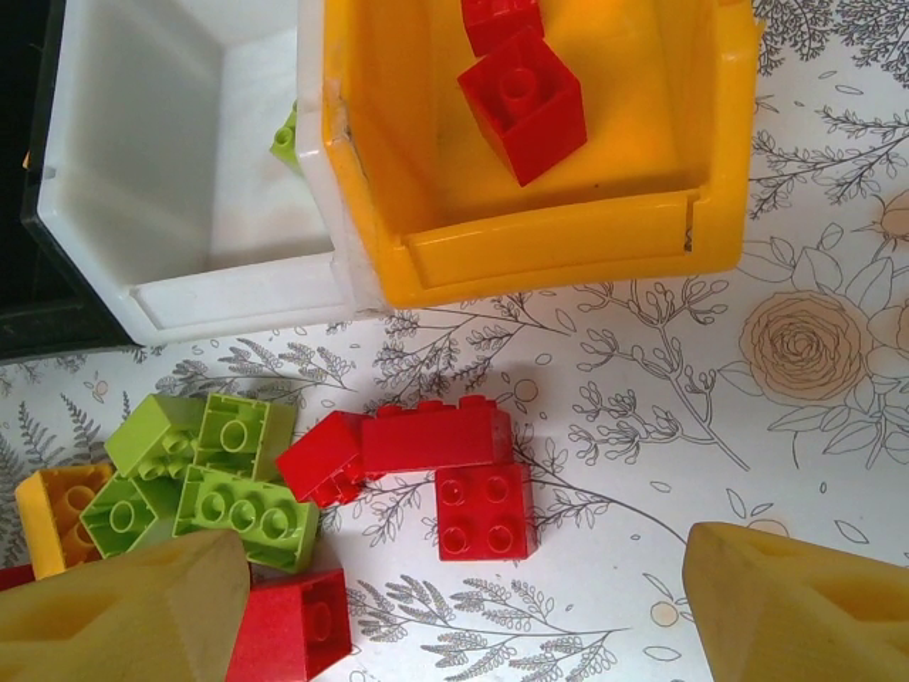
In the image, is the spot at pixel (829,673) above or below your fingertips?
below
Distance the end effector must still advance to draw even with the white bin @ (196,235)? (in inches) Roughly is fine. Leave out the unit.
8
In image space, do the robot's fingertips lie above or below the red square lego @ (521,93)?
below
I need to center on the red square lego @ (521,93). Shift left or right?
right
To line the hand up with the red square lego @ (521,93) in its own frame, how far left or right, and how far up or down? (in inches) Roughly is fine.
right by 1; up by 3
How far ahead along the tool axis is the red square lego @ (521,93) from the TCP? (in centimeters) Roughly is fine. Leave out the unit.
15
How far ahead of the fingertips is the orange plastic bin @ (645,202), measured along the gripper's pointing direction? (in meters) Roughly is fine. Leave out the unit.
0.10
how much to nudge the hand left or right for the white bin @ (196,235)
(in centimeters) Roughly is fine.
left by 13
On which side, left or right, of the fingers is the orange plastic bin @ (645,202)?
right
